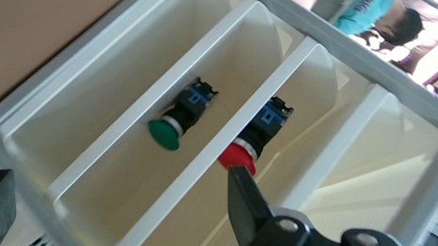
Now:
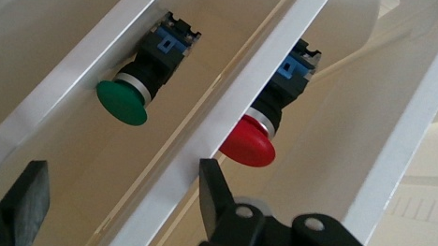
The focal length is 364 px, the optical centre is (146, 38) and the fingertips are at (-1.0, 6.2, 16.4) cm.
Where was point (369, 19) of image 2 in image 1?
[331, 89]
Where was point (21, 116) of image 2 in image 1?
[100, 141]
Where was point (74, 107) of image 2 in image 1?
[134, 136]
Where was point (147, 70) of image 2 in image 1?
[181, 114]
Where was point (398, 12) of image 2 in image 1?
[348, 86]
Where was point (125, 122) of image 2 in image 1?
[165, 148]
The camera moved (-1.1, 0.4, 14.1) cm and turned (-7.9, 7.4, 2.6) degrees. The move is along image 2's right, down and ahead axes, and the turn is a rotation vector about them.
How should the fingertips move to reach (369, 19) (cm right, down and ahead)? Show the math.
In image 1: (331, 89)
Lens distortion: small
Without the rotation = (331, 89) rotated by (7.9, -7.4, -2.6) degrees = (275, 30)
Disparity in x = 275 - 369 = -94 px
Pixels from centre = 275 - 146 = 129 px
Depth = (focal length * move right - pixels from centre * move ahead) / disparity = (364 * (-1.1) - 129 * 14.1) / (-94) = (-400.4 - 1818.9) / (-94) = -2219.3 / (-94) = 23.6 cm
Right of the camera ≈ 14.6 cm
Down from the camera ≈ -1.3 cm
From the fingertips = (right, down, depth) - fingertips = (14.6, -1.3, 23.6) - (-1.0, 6.2, 16.4) = (15.6, -7.5, 7.2) cm
Between the fingers? no
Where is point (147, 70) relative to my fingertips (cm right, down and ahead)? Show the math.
In image 1: (181, 114)
Lens distortion: small
Without the rotation = (181, 114) rotated by (7.9, -7.4, -2.6) degrees = (136, 62)
Disparity in x = 136 - 147 = -11 px
Pixels from centre = 136 - 146 = -10 px
Depth = (focal length * move right - pixels from centre * move ahead) / disparity = (364 * (-1.1) - (-10) * 14.1) / (-11) = (-400.4 - (-141)) / (-11) = -259.4 / (-11) = 23.6 cm
Right of the camera = (x - centre x) * depth / focal length = (147 - 146) * 23.6 / 364 = 0.1 cm
Down from the camera = (y - centre y) * depth / focal length = (70 - 38) * 23.6 / 364 = 2.1 cm
From the fingertips = (right, down, depth) - fingertips = (0.1, 2.1, 23.6) - (-1.0, 6.2, 16.4) = (1.1, -4.1, 7.2) cm
Between the fingers? no
